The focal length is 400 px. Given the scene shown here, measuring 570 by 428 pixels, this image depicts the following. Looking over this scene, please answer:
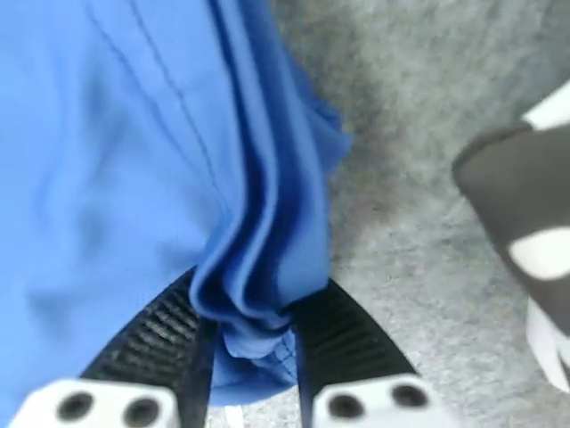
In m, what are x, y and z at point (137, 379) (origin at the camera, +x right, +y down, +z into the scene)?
(-0.032, 0.034, 0.082)

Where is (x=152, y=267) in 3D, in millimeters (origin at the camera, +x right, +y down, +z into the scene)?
(-46, 17, 132)

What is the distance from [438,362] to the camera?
0.508 feet

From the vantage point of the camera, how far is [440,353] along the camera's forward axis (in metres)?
0.152

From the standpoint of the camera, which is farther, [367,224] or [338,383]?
[367,224]

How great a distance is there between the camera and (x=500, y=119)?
0.107 meters

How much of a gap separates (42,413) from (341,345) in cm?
6.0

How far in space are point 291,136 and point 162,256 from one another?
0.061 m

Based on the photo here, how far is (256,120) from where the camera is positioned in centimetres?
10.1

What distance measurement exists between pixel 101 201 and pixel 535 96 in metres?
0.126

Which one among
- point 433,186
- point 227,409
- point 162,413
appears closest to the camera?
point 162,413

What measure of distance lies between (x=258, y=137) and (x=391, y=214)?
48 millimetres

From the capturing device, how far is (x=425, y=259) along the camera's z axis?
13.1 centimetres

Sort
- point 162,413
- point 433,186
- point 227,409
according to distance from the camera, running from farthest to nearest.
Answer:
point 227,409 → point 433,186 → point 162,413

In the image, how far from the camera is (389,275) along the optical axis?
0.435 ft

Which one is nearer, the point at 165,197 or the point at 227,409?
the point at 165,197

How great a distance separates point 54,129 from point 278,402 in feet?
0.432

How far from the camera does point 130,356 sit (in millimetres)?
88

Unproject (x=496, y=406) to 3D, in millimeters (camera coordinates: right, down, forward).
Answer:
(87, 82, 172)

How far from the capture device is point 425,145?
0.111m

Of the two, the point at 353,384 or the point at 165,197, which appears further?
the point at 165,197

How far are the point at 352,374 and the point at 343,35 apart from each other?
0.078m

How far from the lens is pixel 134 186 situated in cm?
12.2
